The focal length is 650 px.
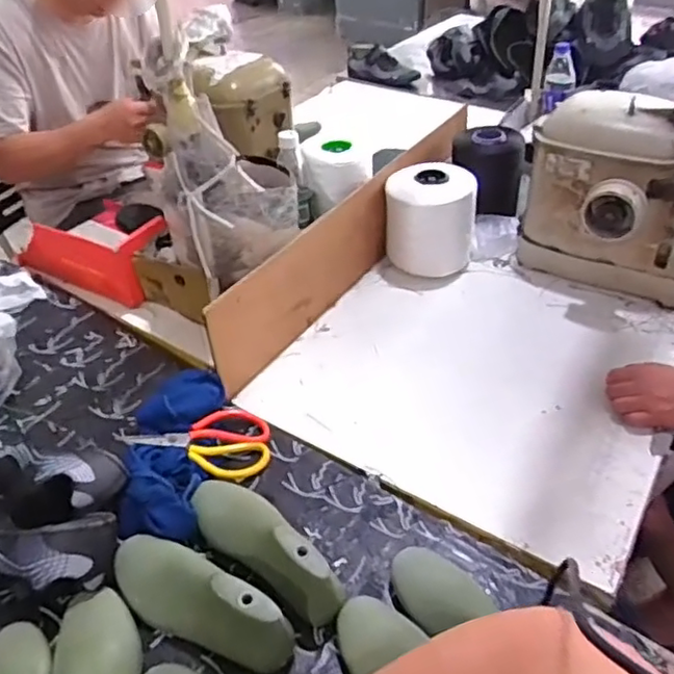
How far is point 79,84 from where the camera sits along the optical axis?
139.6cm

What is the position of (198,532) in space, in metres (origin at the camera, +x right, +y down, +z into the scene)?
(-0.155, 0.216, 0.740)

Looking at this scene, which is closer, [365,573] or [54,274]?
[365,573]

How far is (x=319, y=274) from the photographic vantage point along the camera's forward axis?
102.5 cm

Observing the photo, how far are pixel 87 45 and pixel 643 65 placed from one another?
1.24m

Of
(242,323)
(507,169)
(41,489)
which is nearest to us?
(41,489)

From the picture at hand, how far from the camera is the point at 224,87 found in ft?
3.57

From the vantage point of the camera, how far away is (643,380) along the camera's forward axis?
2.872ft

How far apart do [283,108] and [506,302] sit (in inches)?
20.47

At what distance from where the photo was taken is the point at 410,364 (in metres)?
1.02

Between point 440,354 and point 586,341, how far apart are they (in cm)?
22.1

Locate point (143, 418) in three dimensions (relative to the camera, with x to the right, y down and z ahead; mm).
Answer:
(-251, 104, 847)

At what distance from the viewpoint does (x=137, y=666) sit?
638mm

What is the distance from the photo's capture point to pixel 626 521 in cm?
76.8

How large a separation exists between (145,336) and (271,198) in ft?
0.97

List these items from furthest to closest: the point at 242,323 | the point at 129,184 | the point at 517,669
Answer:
the point at 129,184
the point at 242,323
the point at 517,669

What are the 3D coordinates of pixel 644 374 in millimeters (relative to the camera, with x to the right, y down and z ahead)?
(405, 49, 877)

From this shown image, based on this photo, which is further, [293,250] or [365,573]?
[293,250]

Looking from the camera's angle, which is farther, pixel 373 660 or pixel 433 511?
pixel 433 511

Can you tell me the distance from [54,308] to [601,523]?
828 mm

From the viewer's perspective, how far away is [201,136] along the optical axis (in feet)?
2.69

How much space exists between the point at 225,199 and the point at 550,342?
0.53m

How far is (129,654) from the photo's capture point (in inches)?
25.16
